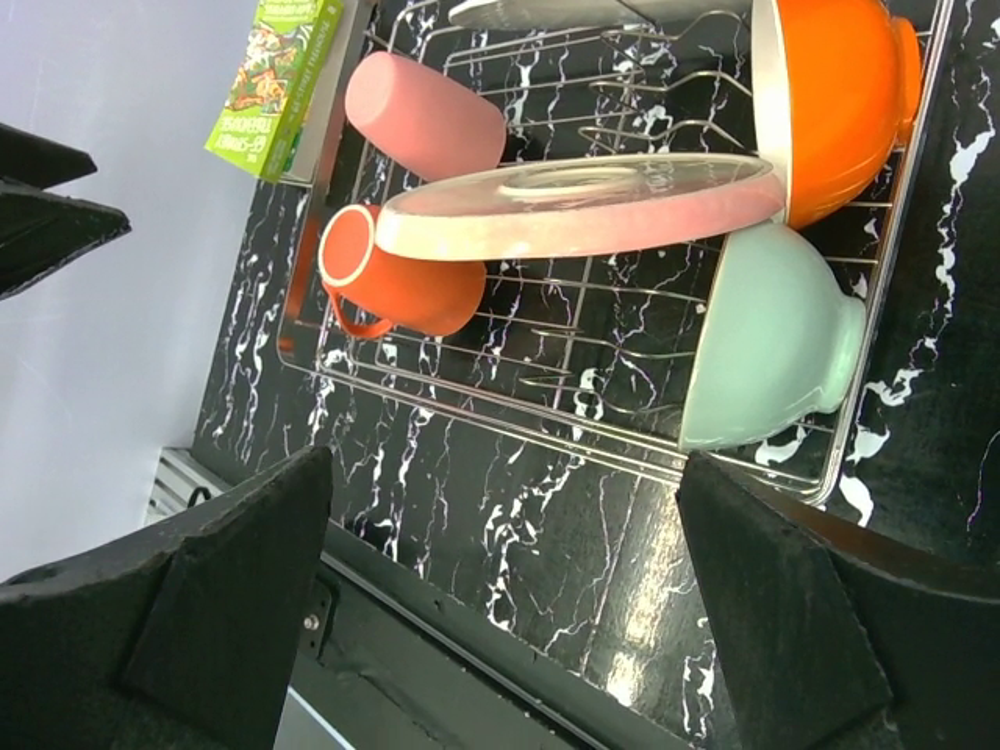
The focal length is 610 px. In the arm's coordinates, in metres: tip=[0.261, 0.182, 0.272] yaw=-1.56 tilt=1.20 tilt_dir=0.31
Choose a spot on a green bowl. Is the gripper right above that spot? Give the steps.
Green bowl: at (774, 346)
Going straight down, the gripper lands at: (779, 493)
Offset right in the image ≈ 0.036 m
Offset up in the image ≈ 0.053 m
Image right, in the arm's axes = (cos(yaw), sin(yaw)) = (cos(-1.56), sin(-1.56)) = (0.011, -1.000)
Image up, in the arm's axes = (-sin(yaw), cos(yaw)) = (1.000, 0.011)
Move = offset right × image right + offset up × image up = 0.036 × (0.011, -1.000) + 0.053 × (1.000, 0.011) = (0.053, -0.035) m
New position = tip + move = (0.261, 0.182) + (0.053, -0.035) = (0.314, 0.147) m
Distance to move = √(0.053² + (-0.035)²) = 0.064 m
Lined up (within 0.02 m)? 0.064 ≥ 0.02, so no
